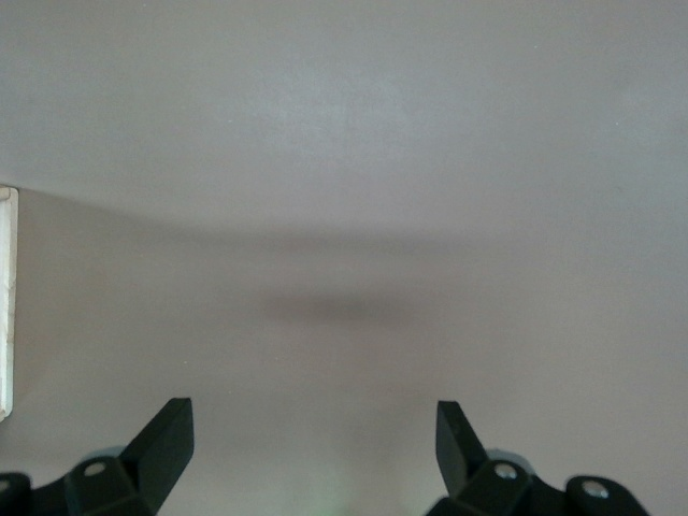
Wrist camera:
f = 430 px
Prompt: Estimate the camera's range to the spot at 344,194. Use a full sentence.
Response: The spot at 344,194 appears at a camera distance of 53.9 cm.

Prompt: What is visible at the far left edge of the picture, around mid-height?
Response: Part of a pale, straight-edged object.

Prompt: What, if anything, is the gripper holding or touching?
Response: Nothing visible.

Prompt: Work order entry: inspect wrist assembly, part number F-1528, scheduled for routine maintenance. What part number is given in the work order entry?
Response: F-1528

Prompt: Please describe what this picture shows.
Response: The picture shows two black gripper fingers with metal fasteners in front of a plain, greyish-beige surface with soft shadows, with part of a pale object visible at the left edge.

